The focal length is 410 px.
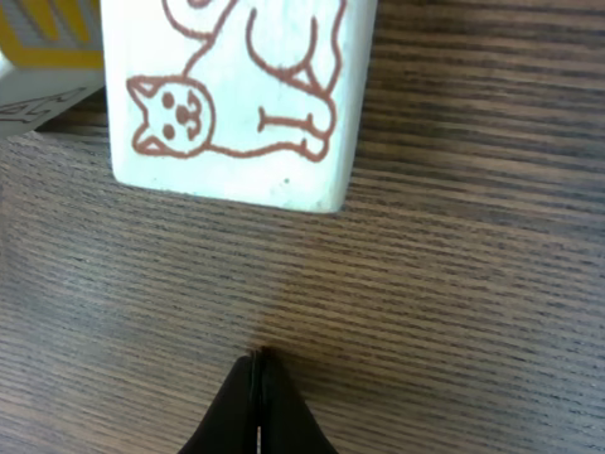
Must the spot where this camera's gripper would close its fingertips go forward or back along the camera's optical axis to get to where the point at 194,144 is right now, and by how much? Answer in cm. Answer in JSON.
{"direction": "back", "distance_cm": 4.6}

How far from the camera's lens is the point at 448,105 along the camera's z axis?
2.83 inches

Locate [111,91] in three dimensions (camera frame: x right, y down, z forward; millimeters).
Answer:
(-23, -17, 48)

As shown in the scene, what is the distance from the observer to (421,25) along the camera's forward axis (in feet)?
0.224

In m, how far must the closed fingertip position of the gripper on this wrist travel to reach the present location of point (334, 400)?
0.019

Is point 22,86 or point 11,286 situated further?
point 11,286

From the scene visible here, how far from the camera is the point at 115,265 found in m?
0.094

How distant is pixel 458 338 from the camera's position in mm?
87

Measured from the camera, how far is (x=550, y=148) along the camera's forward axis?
0.072 meters

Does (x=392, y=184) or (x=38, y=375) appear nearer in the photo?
(x=392, y=184)

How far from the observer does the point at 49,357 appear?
0.356ft

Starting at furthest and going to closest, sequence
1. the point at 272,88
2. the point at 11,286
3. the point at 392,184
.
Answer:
the point at 11,286, the point at 392,184, the point at 272,88

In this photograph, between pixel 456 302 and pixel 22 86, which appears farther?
pixel 456 302

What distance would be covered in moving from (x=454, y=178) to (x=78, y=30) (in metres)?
0.069

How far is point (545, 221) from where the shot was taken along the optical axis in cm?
7.7

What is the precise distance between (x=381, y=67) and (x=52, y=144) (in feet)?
0.233

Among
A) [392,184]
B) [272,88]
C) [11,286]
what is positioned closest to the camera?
[272,88]

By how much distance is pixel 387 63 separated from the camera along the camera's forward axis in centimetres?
7.1

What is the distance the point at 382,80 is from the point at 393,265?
0.035 meters

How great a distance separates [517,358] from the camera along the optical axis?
0.087 meters

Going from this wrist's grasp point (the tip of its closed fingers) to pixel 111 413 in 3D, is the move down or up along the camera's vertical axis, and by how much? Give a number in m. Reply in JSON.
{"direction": "down", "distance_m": 0.019}

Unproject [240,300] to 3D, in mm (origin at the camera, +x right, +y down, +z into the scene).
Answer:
(-14, 17, 92)

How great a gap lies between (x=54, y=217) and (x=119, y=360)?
0.041 m

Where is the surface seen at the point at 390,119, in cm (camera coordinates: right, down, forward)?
(1.5, -1.9, 7.4)

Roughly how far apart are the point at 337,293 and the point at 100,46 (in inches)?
2.57

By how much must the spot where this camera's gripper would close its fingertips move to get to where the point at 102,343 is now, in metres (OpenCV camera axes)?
(-0.043, -0.004, 0.009)
